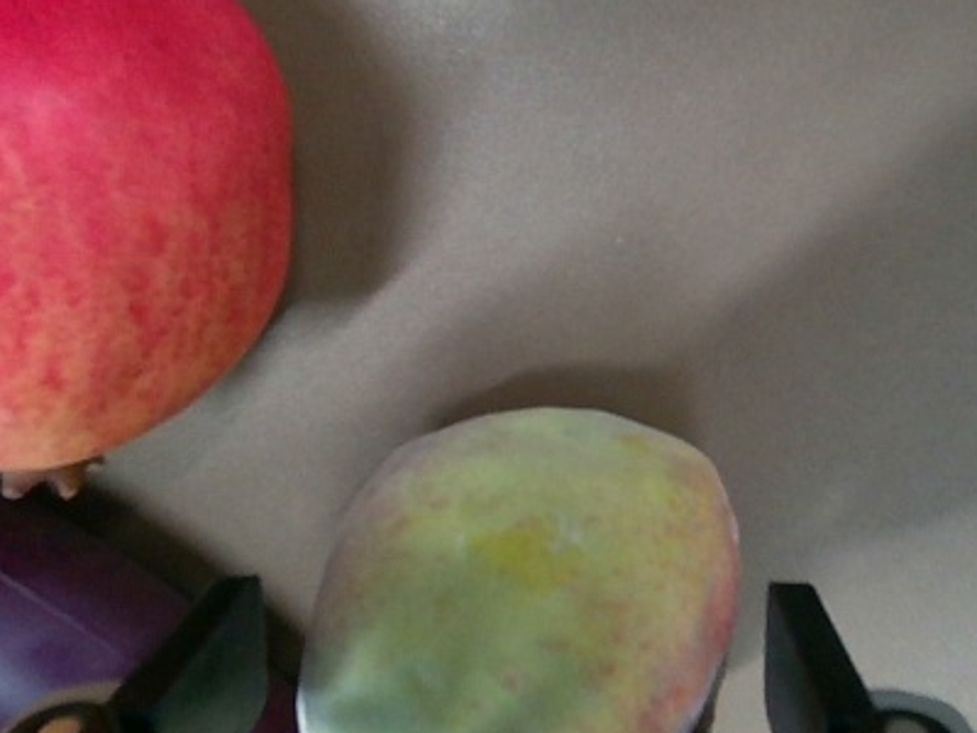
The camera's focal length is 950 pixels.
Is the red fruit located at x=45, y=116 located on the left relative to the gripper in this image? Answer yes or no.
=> Yes.
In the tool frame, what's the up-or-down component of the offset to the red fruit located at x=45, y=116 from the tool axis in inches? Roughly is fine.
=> up by 3
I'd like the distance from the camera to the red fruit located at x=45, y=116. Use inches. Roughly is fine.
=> 4
